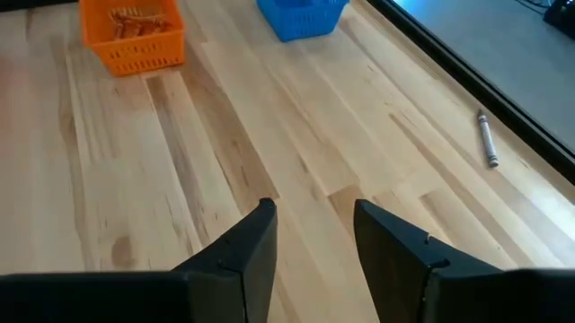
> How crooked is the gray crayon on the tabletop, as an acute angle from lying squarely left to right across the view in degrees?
82
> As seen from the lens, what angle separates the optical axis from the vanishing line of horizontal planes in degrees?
57
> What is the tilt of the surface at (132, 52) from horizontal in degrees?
83
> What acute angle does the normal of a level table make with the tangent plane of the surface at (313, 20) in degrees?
7
